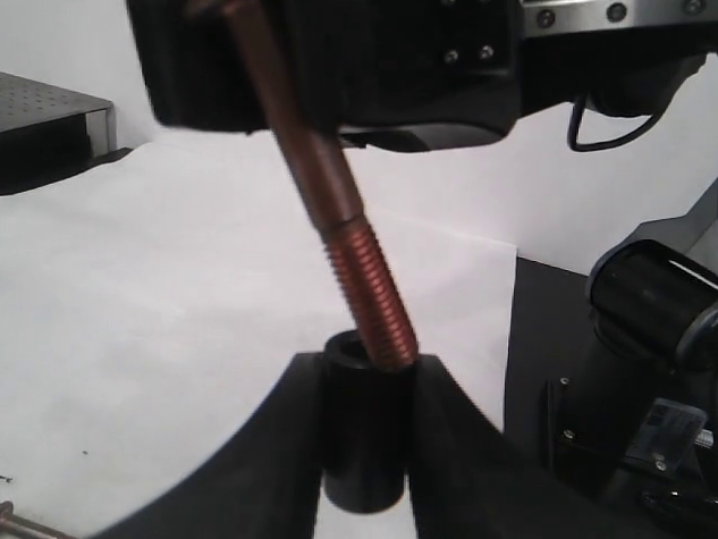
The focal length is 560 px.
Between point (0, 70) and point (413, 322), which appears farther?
point (0, 70)

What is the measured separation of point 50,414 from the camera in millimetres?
422

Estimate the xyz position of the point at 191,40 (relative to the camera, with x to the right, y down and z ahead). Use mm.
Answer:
(-30, -41, 100)

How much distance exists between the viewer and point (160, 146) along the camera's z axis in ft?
2.75

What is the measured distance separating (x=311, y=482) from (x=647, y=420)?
0.41m

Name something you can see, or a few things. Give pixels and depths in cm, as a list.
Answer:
- black sleeve (363,434): 10.8 cm

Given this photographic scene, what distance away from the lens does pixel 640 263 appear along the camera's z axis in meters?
0.41

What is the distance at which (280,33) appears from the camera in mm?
93

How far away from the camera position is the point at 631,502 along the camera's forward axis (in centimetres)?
42.0

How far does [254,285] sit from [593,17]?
0.49 m

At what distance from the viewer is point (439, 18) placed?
11.2 cm

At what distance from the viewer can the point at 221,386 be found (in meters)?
0.47

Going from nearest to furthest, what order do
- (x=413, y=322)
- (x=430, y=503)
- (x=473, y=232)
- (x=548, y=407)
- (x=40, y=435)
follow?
(x=430, y=503) → (x=40, y=435) → (x=548, y=407) → (x=413, y=322) → (x=473, y=232)

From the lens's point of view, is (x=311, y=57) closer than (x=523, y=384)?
Yes

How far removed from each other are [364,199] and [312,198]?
679mm

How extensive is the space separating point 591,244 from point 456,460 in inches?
27.59

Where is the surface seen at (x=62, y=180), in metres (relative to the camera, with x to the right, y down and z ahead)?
(-0.369, -0.111, 0.703)

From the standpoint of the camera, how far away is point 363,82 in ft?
0.34
